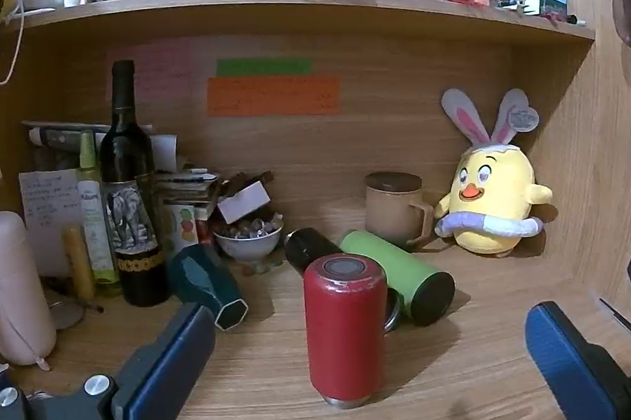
- Depth check: which is nearer the camera, the teal cup at pixel (210, 287) or the yellow plush chick?
A) the yellow plush chick B) the teal cup
- B) the teal cup
- How wide must the gripper open to fit around the red cup at pixel (347, 329)?
A) 5.6 centimeters B) 2.9 centimeters C) 11.0 centimeters D) 21.6 centimeters
- A) 5.6 centimeters
- Now find how far the wine bottle at pixel (130, 195) is from the tan mug at pixel (393, 207).
A) 35.8 centimeters B) 63.5 centimeters
- A) 35.8 centimeters
- If I drew a straight line from the bowl at pixel (249, 246) to the green bottle at pixel (399, 275), how long would it be?
A) 21.8 centimeters B) 35.4 centimeters C) 13.4 centimeters
- A) 21.8 centimeters
